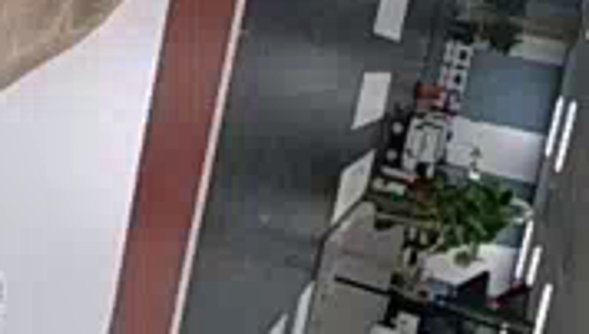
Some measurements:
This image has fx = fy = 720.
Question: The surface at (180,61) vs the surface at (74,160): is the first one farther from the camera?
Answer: yep

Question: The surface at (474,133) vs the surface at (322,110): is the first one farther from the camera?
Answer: yep

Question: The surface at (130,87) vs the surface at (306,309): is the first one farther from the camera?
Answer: nope

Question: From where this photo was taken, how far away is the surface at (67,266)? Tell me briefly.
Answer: The surface at (67,266) is at a depth of 0.55m.

